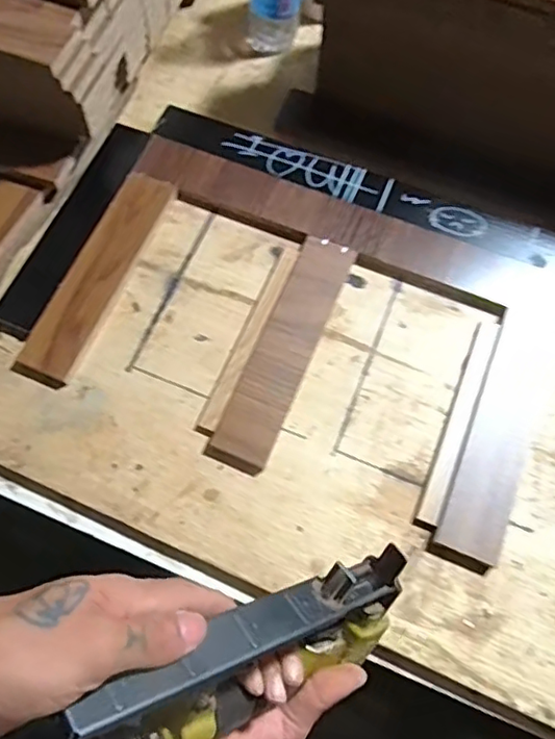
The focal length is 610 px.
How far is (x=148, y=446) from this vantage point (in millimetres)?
626

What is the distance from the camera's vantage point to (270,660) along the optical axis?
1.208 feet

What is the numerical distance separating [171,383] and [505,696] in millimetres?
430

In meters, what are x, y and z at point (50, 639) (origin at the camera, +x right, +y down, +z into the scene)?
(-0.090, 0.106, 0.238)

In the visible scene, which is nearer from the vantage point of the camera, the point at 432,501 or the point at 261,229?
the point at 432,501

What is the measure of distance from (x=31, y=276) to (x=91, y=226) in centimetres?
9.0

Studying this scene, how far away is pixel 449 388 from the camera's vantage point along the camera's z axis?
2.175 ft

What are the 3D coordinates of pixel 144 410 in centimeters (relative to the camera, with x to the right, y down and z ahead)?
(-14.1, 4.3, 63.8)

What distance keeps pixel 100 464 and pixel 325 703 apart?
1.083ft

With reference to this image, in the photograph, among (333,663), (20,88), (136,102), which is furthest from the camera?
(136,102)

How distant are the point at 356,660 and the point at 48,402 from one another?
0.405m

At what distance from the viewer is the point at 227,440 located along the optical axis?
0.623m

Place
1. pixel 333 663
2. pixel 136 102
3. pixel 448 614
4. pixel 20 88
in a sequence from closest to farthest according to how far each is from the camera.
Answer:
pixel 333 663
pixel 448 614
pixel 20 88
pixel 136 102

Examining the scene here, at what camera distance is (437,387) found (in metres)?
0.664

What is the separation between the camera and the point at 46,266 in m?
0.686

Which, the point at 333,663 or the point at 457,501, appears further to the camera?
the point at 457,501

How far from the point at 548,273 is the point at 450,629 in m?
0.396

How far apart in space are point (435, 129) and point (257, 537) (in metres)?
0.538

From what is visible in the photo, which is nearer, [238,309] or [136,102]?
[238,309]

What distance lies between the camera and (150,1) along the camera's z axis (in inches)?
29.80

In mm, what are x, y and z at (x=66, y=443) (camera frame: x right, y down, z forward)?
(-221, 78, 626)

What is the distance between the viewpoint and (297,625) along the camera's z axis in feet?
1.107

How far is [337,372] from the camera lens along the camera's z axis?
66.5 cm
